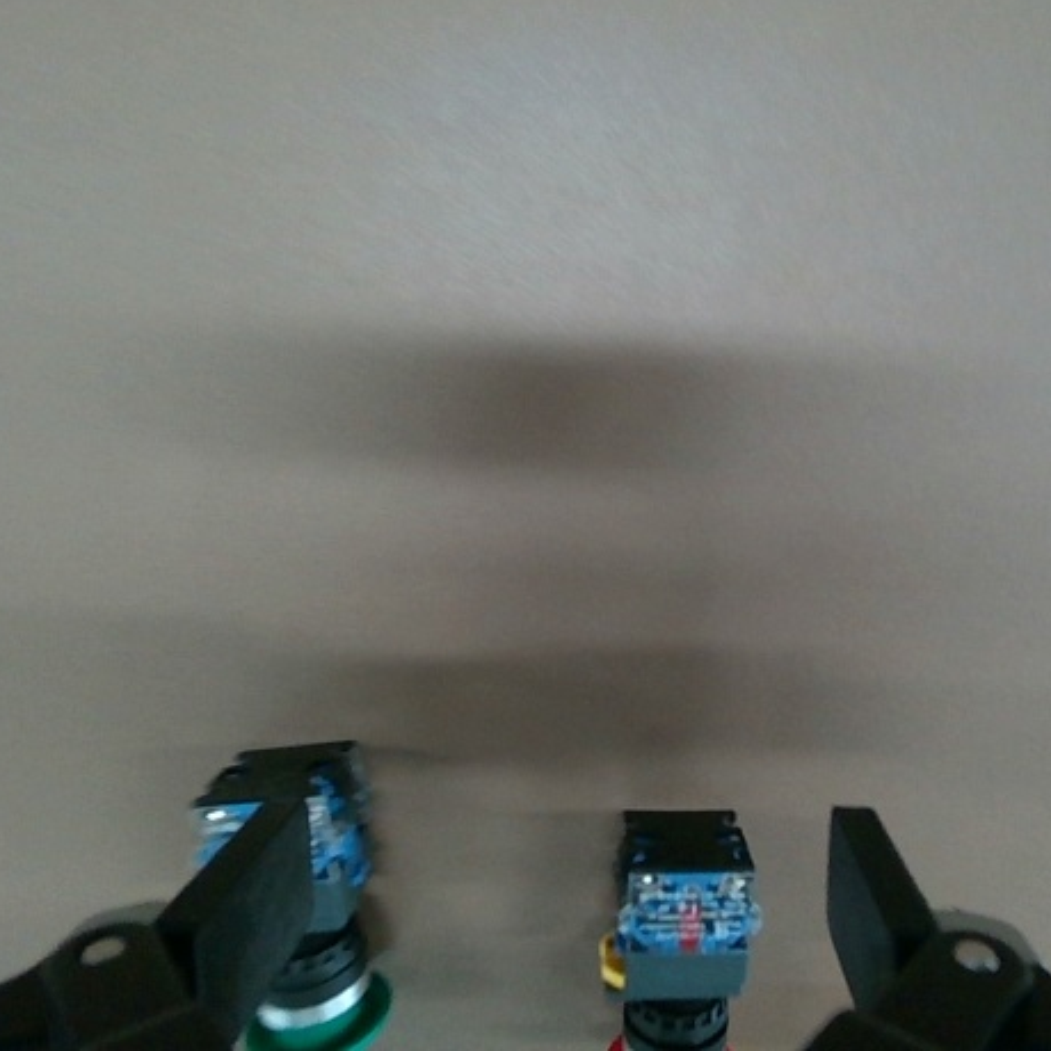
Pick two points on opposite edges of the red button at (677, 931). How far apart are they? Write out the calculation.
True size ≈ 3.8 cm
Opposite edges: (613, 931), (759, 931)
Apparent size = 759 − 613 = 146 px
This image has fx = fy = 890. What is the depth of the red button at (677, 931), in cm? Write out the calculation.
Depth = focal length × true size / apparent size = 890 × 3.8 / 146 = 23.2 cm
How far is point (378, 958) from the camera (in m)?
0.26
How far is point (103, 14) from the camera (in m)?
0.20
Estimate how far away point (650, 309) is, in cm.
21.8
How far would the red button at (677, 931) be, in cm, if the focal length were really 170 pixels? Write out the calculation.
Depth = focal length × true size / apparent size = 170 × 3.8 / 146 = 4.4 cm
